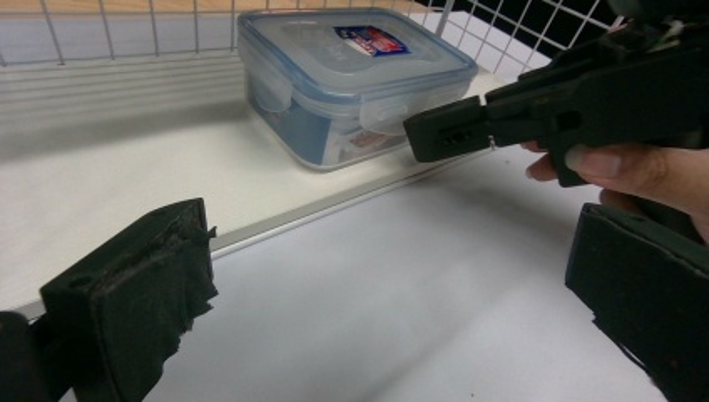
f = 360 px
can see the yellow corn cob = N
depth gap the point at (646, 72) vs the point at (666, 247) = 2 in
farther item, the point at (286, 101) vs the point at (380, 372) = The point at (286, 101)
container pixel = (351, 79)
